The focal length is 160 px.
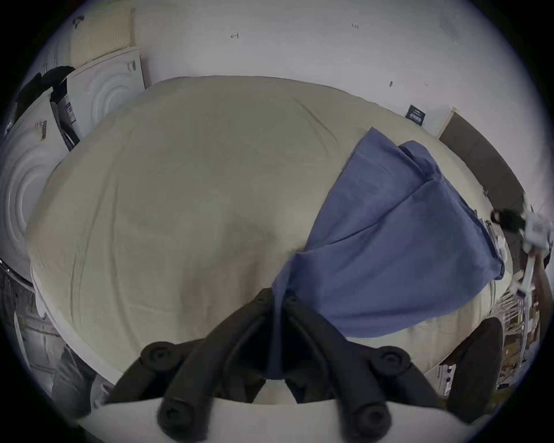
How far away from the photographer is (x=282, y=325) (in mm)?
85

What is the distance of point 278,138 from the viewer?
23.8 cm

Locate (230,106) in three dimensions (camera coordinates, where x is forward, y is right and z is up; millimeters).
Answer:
(304, -106, 264)

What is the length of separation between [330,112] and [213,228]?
0.425m

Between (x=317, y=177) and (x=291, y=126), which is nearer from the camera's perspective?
(x=317, y=177)

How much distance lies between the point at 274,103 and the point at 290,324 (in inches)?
17.17

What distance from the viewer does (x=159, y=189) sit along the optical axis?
16.5 centimetres

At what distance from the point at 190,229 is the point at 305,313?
5.02 inches

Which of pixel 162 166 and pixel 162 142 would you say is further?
pixel 162 142

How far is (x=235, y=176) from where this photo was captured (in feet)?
0.605

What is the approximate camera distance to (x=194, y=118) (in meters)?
0.264

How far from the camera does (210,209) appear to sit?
0.157 m

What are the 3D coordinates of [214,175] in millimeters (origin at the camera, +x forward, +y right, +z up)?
(182, -75, 56)

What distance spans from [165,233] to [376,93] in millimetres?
1255

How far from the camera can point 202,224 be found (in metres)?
0.149

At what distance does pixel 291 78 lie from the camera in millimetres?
702

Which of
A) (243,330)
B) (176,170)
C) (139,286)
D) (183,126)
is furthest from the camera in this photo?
(183,126)

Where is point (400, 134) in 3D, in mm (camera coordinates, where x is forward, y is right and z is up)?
(412, 429, 306)

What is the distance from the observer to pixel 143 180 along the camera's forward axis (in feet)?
0.556

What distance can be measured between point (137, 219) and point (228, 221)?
0.111 metres

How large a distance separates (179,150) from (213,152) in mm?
60

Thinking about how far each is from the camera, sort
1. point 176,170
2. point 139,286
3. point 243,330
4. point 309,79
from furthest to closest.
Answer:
point 309,79 > point 176,170 > point 139,286 > point 243,330

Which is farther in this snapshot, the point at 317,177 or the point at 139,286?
the point at 317,177
